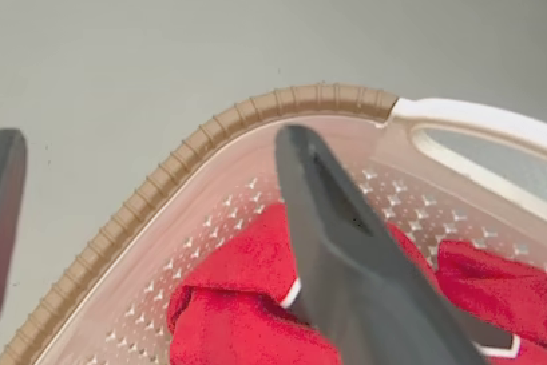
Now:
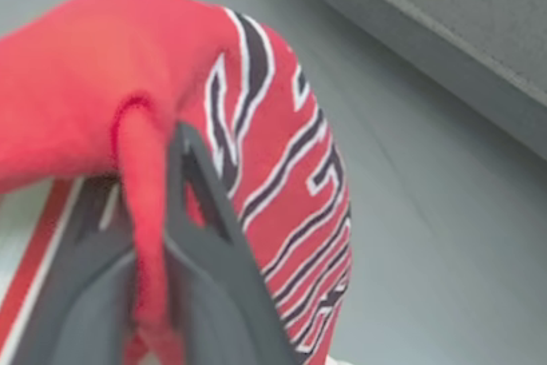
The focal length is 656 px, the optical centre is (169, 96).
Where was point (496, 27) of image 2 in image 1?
out of view
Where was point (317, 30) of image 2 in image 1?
out of view
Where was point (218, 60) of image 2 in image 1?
moved
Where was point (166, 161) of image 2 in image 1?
moved
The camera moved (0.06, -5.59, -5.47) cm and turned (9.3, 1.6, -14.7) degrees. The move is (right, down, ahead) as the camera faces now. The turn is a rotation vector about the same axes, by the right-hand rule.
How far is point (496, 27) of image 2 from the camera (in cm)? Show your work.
Same point in image 1: out of view, so can't triangulate
Depth ≈ 40.7 cm
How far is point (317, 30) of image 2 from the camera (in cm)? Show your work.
Same point in image 1: out of view, so can't triangulate
Depth ≈ 62.0 cm
